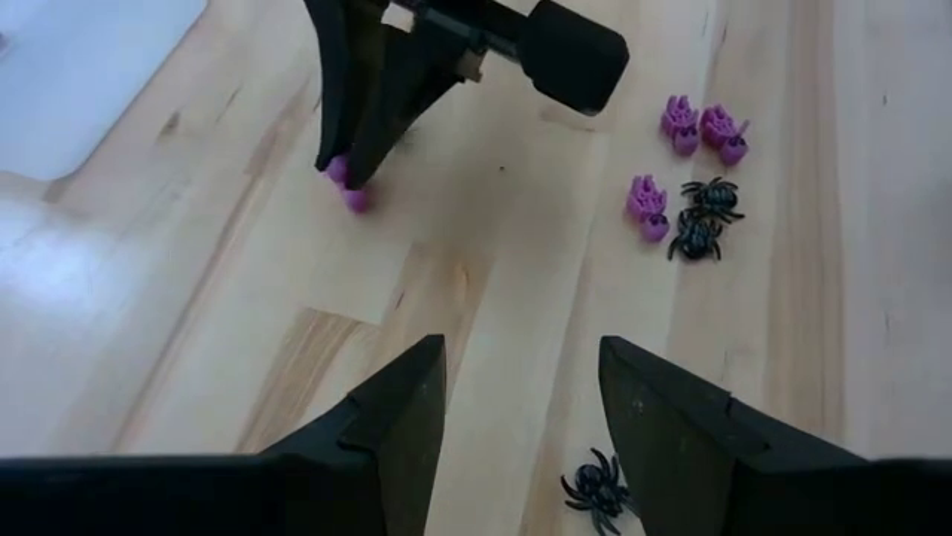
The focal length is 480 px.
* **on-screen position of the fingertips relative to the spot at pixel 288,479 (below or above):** above
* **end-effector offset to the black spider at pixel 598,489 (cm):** right by 3.9, down by 9.7 and forward by 6.0
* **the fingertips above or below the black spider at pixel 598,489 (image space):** above
